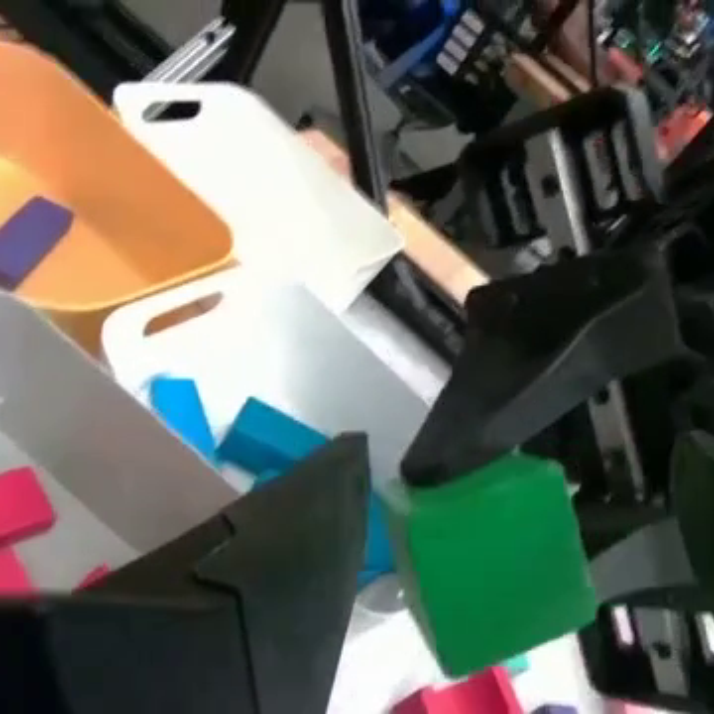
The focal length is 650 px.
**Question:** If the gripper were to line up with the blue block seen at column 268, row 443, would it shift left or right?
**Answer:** left

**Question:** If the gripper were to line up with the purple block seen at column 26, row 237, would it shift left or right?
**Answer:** left

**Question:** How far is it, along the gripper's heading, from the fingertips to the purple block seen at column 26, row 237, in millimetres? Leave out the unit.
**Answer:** 287

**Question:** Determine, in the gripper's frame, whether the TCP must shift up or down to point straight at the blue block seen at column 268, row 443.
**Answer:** down

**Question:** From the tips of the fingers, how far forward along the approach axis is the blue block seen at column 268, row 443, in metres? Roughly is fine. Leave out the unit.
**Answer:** 0.22

